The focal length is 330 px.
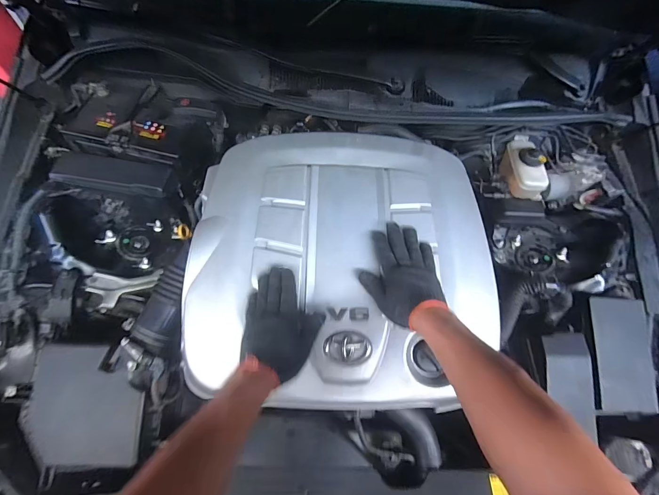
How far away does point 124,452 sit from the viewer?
1.818ft

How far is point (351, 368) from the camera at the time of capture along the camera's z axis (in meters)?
0.565

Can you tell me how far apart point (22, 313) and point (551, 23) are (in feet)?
4.071

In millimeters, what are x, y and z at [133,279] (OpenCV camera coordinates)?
(-421, 68, 704)

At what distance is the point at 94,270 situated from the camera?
66.8 cm

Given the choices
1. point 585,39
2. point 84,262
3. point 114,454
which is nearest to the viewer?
point 114,454

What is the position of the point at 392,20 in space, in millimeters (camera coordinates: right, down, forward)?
(143, -515, 741)

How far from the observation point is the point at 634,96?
30.94 inches

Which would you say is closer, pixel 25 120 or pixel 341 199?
pixel 341 199

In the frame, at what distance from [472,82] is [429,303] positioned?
573 millimetres

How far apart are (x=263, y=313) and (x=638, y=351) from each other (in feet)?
2.489

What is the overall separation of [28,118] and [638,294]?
140.0 centimetres

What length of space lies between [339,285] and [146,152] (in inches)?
19.97

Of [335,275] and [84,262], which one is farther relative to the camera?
[84,262]

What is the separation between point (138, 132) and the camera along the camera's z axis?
2.354ft

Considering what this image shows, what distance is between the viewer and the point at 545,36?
2.354 feet

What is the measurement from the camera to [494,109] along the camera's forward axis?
75.9 cm

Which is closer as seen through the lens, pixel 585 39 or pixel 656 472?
pixel 656 472

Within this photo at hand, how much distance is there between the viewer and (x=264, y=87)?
0.750m

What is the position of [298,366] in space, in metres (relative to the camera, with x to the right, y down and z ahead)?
(-0.046, 0.172, 0.476)

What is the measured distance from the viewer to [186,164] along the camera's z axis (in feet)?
2.507

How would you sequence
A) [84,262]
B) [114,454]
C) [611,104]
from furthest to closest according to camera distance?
1. [611,104]
2. [84,262]
3. [114,454]

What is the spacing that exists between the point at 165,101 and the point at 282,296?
551 millimetres
